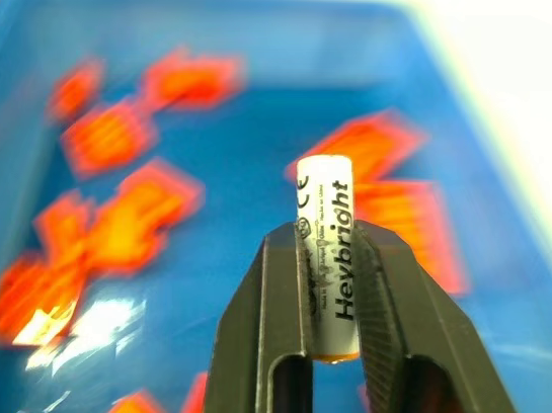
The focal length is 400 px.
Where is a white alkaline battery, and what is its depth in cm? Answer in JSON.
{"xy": [325, 176], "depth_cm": 9.5}
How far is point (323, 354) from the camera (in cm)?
8.4
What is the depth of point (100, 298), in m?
0.169
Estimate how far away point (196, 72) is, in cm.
24.8
